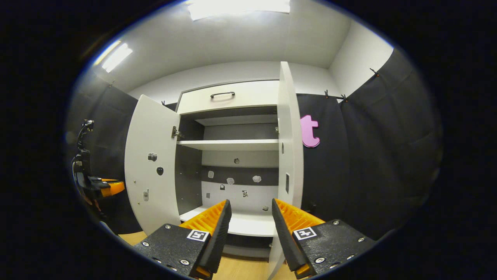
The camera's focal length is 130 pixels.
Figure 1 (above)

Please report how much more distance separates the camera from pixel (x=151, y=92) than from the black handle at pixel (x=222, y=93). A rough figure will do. Looks like 873 millimetres.
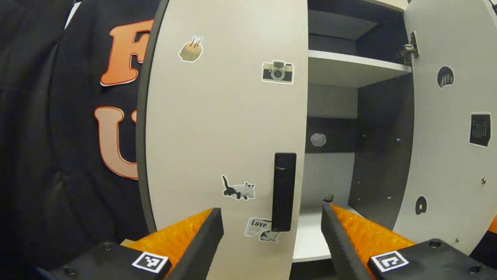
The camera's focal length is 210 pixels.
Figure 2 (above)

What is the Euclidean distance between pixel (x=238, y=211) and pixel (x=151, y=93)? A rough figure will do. 257 millimetres
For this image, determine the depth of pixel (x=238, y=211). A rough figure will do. Looks like 331 millimetres.
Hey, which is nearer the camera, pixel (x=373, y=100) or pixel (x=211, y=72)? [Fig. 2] Pixel (x=211, y=72) is nearer.
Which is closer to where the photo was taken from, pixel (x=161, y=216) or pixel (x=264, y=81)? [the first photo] Pixel (x=161, y=216) is closer.
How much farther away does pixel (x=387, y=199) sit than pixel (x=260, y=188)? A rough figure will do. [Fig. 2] 85 millimetres behind.
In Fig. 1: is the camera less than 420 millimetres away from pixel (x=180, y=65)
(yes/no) No.
